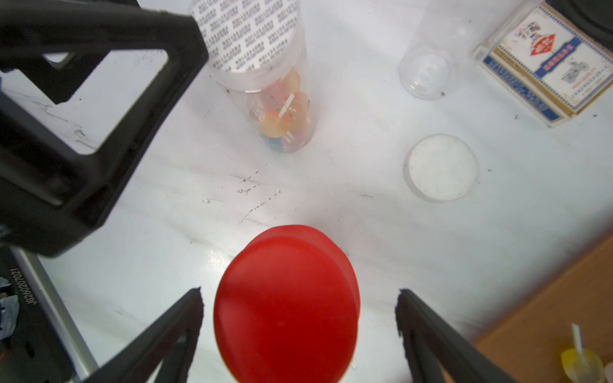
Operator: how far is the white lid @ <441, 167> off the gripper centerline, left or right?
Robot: The side offset from the fingertips to the white lid @ <441, 167> works out to 12.0 cm right.
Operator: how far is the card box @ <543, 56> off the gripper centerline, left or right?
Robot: The side offset from the fingertips to the card box @ <543, 56> works out to 20.4 cm right.
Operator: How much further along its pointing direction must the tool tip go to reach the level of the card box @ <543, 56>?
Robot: The approach-axis offset between the TCP and the card box @ <543, 56> is 14.4 cm.
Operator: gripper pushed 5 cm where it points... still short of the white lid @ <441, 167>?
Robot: Yes
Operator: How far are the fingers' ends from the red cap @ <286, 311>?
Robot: From the end effector fingertips to the red cap @ <286, 311> it is 0.8 cm.
